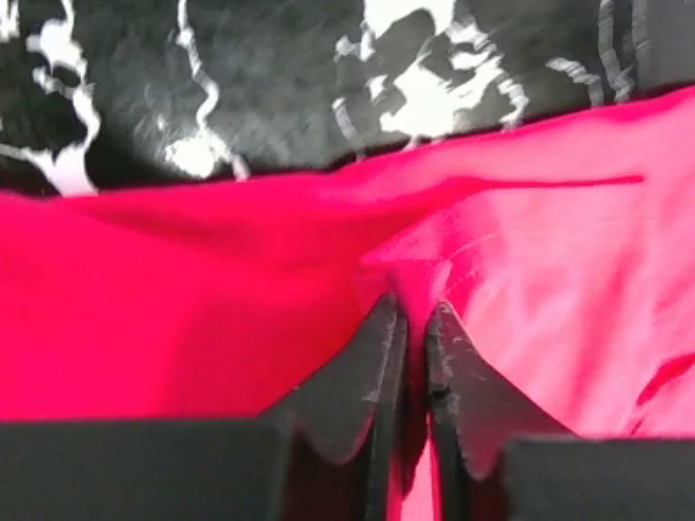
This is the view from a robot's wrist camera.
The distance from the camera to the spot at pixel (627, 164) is 0.233 meters.
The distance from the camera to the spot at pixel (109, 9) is 0.167 meters.
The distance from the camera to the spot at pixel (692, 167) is 0.249 meters.
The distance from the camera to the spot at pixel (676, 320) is 0.266 meters.
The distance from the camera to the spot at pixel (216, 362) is 0.185 meters.
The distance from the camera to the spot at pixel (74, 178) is 0.174 meters.
